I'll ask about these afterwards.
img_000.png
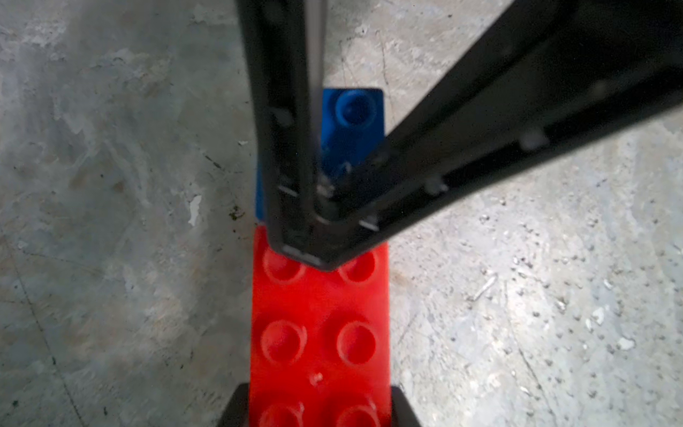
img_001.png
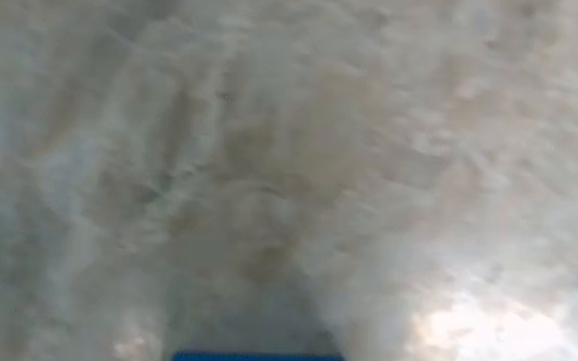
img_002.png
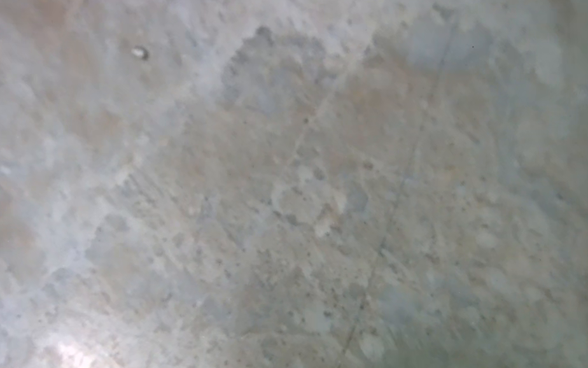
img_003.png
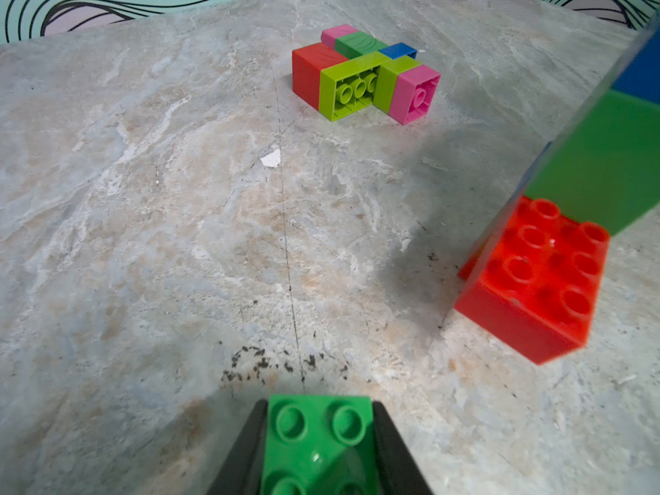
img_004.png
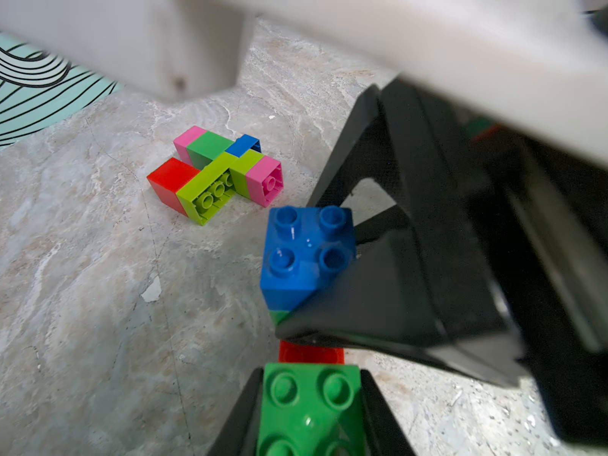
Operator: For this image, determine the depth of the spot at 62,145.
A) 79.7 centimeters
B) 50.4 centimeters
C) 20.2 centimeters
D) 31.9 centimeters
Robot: D
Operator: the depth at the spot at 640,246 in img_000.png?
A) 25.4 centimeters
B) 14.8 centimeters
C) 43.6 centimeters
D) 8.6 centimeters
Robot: B
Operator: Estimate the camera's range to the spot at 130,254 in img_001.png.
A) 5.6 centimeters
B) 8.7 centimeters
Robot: B
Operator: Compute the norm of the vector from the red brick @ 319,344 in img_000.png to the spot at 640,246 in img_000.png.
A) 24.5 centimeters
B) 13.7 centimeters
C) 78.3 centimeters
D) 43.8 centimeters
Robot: B
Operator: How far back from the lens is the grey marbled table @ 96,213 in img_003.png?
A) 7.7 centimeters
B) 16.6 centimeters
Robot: B
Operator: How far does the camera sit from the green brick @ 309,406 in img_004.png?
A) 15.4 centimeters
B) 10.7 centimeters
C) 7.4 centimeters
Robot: C
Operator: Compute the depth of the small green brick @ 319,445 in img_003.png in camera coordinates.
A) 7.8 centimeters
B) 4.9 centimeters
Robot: A
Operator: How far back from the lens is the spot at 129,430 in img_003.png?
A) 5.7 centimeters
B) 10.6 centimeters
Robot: B
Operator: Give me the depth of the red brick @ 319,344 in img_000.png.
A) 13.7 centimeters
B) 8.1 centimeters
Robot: B
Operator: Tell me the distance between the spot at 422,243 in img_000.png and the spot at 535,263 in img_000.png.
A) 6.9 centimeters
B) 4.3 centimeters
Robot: B
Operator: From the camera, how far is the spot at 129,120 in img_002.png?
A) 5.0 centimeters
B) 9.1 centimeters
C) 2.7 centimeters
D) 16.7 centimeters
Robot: B
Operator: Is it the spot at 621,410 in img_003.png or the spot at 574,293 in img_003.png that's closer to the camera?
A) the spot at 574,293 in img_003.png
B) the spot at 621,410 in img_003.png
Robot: A
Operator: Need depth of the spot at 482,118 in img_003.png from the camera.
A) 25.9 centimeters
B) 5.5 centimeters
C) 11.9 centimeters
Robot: A
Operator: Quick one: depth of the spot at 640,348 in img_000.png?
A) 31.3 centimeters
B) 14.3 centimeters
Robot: B
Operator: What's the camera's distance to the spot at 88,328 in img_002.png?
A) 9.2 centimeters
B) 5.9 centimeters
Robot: A
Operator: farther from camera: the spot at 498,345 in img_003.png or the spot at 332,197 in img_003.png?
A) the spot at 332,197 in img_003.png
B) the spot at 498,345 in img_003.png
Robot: A
